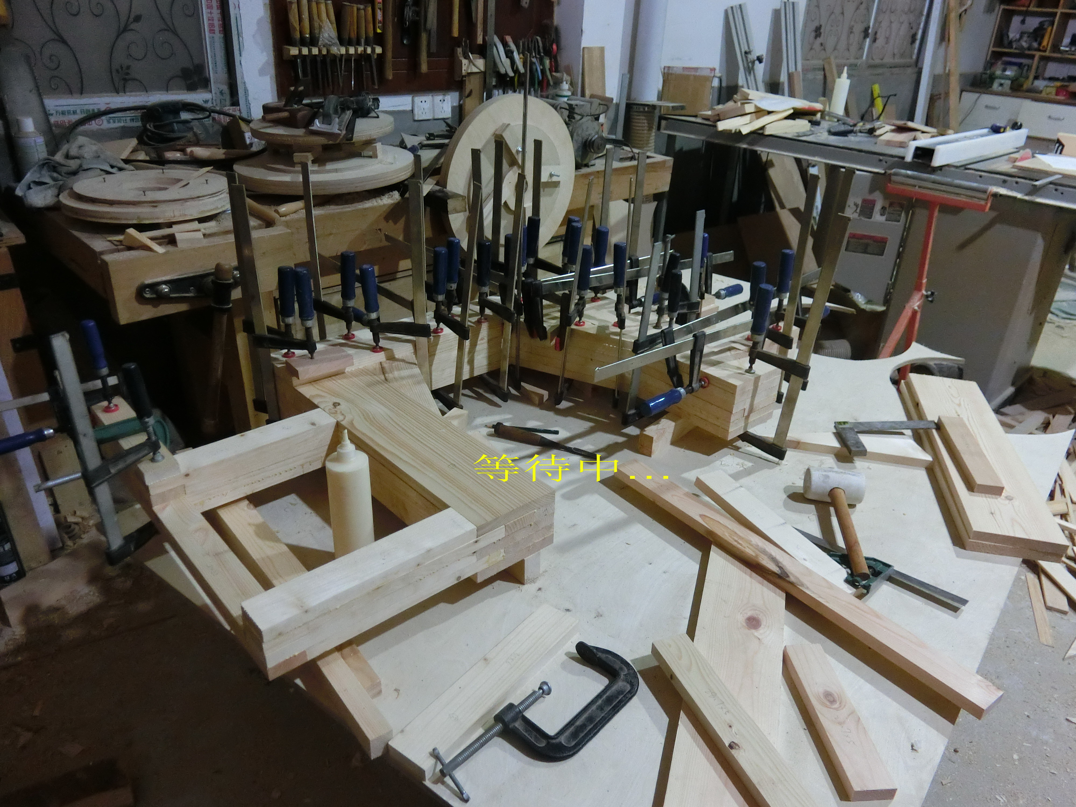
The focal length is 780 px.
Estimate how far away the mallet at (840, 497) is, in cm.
138.5
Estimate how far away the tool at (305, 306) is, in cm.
141.2
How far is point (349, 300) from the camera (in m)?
1.710
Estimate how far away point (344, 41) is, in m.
2.532
